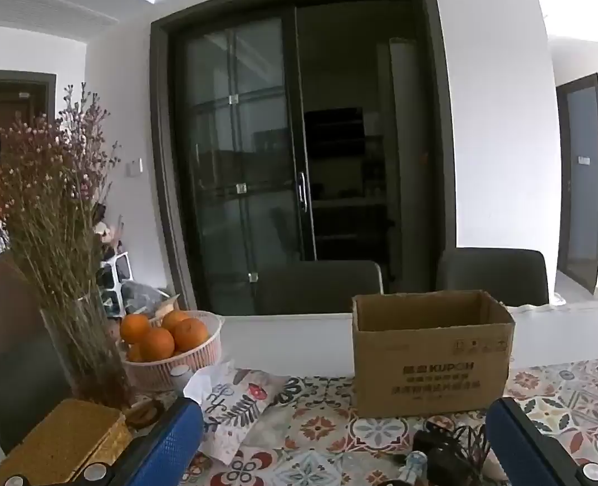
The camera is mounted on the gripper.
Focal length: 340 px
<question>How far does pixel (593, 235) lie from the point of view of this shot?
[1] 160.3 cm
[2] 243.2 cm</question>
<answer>2</answer>
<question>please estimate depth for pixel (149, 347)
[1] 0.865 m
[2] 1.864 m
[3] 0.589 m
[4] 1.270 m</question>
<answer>3</answer>
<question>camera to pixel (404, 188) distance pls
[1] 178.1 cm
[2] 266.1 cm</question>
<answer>1</answer>
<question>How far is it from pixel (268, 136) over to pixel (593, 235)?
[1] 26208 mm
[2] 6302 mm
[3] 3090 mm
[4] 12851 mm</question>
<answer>3</answer>
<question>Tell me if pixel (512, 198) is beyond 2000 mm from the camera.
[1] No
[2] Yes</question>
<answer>1</answer>
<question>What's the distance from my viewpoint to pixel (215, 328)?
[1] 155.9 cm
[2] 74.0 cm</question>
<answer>2</answer>
